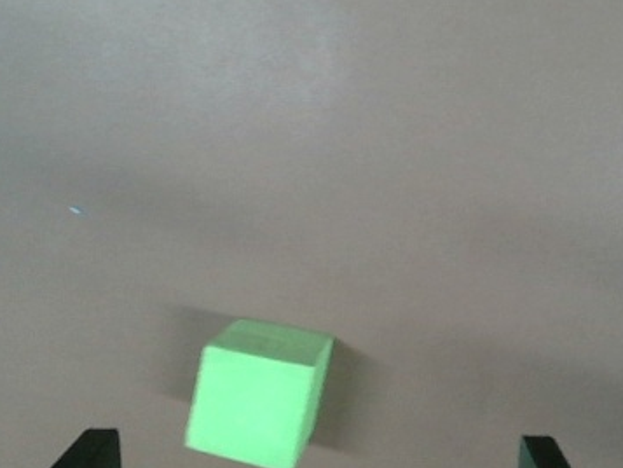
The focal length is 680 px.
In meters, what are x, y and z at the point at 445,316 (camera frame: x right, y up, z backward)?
(0.080, -0.049, -0.398)

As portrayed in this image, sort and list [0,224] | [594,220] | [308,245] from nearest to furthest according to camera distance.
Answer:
[594,220] → [308,245] → [0,224]

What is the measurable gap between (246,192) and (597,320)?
0.219m

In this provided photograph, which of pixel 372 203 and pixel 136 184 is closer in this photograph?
pixel 372 203

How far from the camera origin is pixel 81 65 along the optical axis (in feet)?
1.376

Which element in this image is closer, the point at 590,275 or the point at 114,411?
the point at 590,275

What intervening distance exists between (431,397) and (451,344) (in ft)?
0.114

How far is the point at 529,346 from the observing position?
1.282 ft

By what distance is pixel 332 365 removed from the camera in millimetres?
415

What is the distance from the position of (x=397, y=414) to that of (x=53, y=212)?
9.77 inches

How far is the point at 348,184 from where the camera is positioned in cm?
39.8

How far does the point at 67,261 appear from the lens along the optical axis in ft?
1.441

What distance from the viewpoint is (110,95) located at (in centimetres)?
41.8

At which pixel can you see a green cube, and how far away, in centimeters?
(257,392), 36.0 centimeters

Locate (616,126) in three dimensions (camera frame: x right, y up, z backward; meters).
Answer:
(0.171, 0.060, -0.365)

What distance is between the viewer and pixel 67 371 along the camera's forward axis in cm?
45.0

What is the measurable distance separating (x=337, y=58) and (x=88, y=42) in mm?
153

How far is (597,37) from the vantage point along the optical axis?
360 mm
